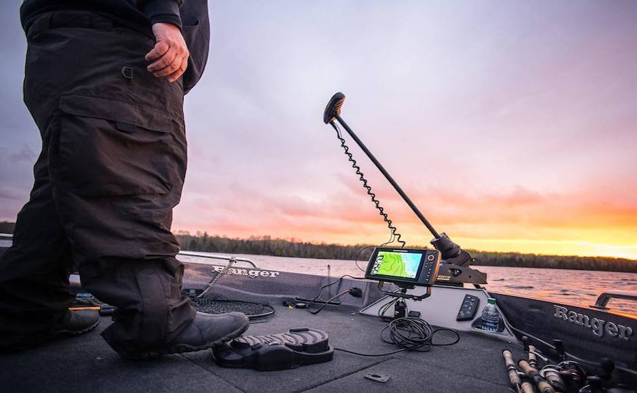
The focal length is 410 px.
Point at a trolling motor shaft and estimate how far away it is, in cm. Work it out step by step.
Position in the image: (438, 239)
Opposite edges: (327, 104), (463, 265)
Apparent size = sqrt((463 - 327)**2 + (265 - 104)**2) = 211 px
Actual size ~ 91.2 cm
Distance = focal length * actual size / apparent size = 410 * 91.2 / 211 = 177.2 cm
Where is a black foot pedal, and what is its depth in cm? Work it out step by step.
Position in the image: (274, 350)
Opposite edges: (212, 356), (330, 346)
Apparent size = sqrt((330 - 212)**2 + (356 - 346)**2) = 118 px
Actual size ~ 28.6 cm
Distance = focal length * actual size / apparent size = 410 * 28.6 / 118 = 99.4 cm
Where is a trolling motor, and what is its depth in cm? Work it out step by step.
Position in the image: (440, 240)
Opposite edges: (326, 106), (468, 282)
Apparent size = sqrt((468 - 326)**2 + (282 - 106)**2) = 226 px
Actual size ~ 97.1 cm
Distance = focal length * actual size / apparent size = 410 * 97.1 / 226 = 176.2 cm
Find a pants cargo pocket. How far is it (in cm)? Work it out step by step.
Position in the image: (116, 148)
Opposite edges: (59, 135), (183, 162)
Apparent size = sqrt((183 - 59)**2 + (162 - 135)**2) = 127 px
Actual size ~ 25.8 cm
Distance = focal length * actual size / apparent size = 410 * 25.8 / 127 = 83.3 cm
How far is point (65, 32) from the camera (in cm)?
84.5
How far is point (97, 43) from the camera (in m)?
0.84
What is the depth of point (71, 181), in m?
0.80
